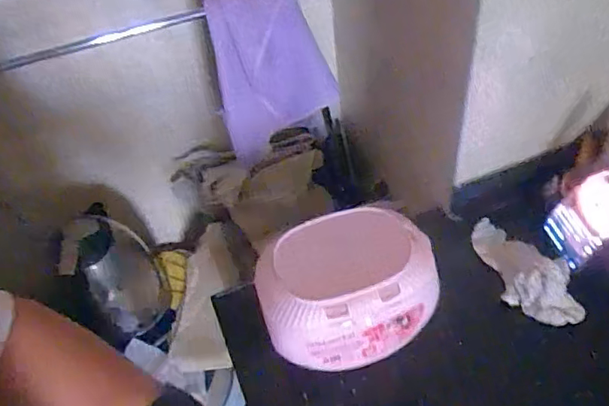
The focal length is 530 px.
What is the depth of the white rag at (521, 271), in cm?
59.5
